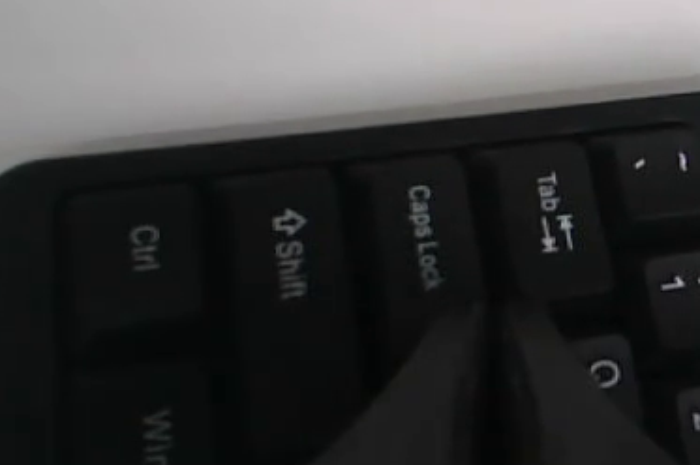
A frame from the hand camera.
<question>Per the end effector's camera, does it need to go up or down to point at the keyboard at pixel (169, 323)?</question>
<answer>Up</answer>
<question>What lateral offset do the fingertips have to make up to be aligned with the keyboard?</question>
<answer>Left: 1.6 in</answer>
